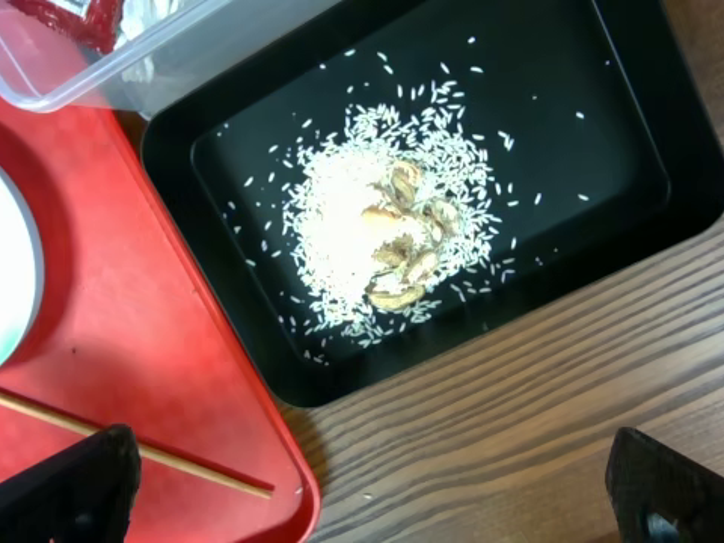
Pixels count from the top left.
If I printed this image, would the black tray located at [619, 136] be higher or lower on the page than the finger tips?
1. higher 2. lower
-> 1.
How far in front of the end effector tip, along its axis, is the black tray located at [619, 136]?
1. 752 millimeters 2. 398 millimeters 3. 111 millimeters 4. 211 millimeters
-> 4.
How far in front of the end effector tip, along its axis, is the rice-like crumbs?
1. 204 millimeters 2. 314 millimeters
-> 1.
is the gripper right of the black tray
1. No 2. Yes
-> 1.
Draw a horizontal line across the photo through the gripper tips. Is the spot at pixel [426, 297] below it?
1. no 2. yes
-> 1.
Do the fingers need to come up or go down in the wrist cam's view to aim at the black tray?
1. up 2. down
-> 1.
